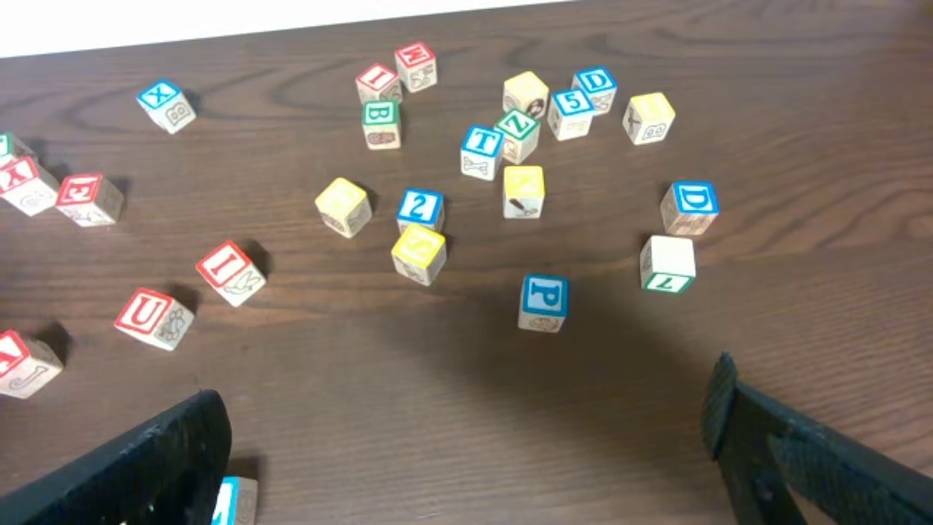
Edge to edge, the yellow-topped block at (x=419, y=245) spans 1.2 in.
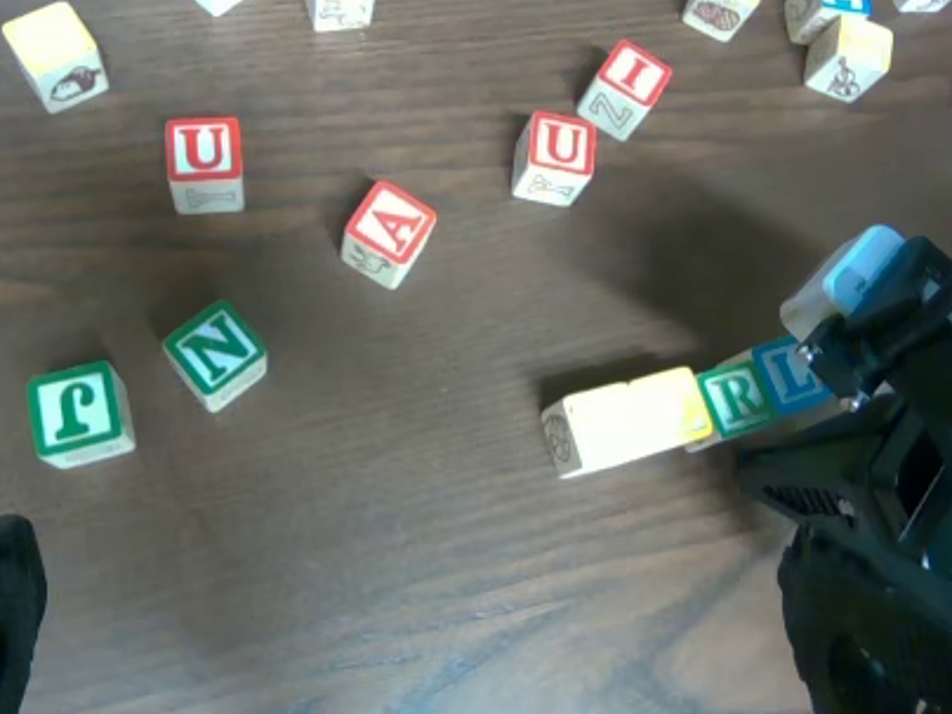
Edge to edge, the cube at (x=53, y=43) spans 1.2 in.
